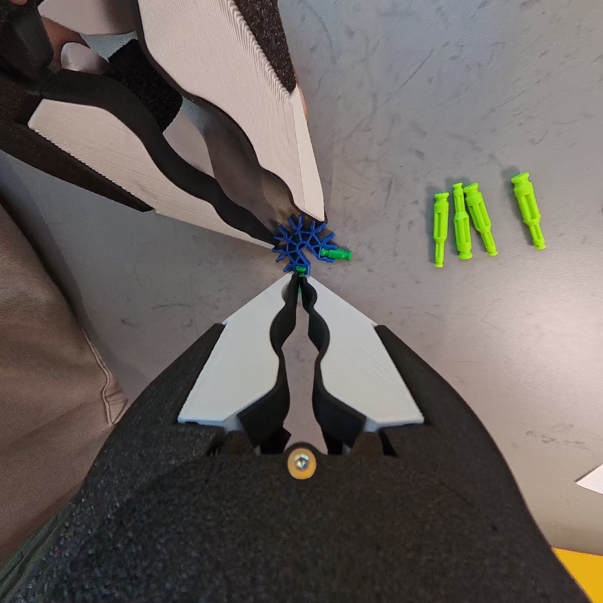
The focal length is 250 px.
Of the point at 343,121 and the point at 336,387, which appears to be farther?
the point at 343,121

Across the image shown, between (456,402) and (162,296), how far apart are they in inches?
7.67

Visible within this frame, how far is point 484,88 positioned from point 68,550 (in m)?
0.187

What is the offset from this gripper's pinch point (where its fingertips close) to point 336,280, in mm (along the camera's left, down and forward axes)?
(-22, 2, 4)

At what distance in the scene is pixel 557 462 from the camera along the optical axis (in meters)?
0.176

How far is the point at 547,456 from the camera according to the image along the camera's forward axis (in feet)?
0.578

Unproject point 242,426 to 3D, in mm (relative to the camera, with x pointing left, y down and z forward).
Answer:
(15, 32, 65)

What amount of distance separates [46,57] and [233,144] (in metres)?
0.078

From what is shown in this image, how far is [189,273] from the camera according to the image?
0.583 feet

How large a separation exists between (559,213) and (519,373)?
0.094m

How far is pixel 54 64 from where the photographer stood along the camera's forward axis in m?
0.081

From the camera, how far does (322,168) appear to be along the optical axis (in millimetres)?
132

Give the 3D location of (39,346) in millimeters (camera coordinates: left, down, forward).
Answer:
(190, 32, 183)

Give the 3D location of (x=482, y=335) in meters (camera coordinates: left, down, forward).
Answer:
(-0.108, 0.020, 0.150)

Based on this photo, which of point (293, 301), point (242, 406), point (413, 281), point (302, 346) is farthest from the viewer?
point (302, 346)

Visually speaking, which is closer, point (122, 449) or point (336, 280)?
point (122, 449)

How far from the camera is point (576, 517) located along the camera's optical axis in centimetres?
19.3

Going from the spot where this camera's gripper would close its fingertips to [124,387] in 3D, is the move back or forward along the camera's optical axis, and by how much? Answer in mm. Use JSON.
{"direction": "forward", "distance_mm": 97}

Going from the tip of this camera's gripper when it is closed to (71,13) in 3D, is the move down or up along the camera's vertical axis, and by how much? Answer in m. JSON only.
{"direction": "up", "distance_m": 0.068}

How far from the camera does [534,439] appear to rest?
172 mm

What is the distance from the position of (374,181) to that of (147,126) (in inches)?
3.94

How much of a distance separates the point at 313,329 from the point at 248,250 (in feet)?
0.260

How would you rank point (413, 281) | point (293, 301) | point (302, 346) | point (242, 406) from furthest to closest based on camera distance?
1. point (302, 346)
2. point (413, 281)
3. point (293, 301)
4. point (242, 406)

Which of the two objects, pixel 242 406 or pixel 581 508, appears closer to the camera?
pixel 242 406

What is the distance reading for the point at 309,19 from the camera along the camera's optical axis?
0.109 m

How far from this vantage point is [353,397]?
0.227ft

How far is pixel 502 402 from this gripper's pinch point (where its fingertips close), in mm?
155
